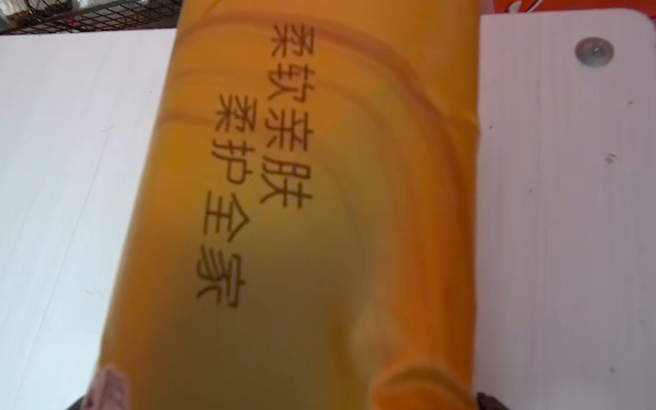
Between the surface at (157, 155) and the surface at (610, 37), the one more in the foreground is the surface at (157, 155).
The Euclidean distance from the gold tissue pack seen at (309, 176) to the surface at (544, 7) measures 592 mm.
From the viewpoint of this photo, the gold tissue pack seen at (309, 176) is 73 mm away.
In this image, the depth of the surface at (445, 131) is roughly 81 mm.
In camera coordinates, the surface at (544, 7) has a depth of 526 mm.
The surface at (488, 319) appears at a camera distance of 128 mm.
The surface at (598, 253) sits 129 mm from the camera.
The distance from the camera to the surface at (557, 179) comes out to 139 mm.
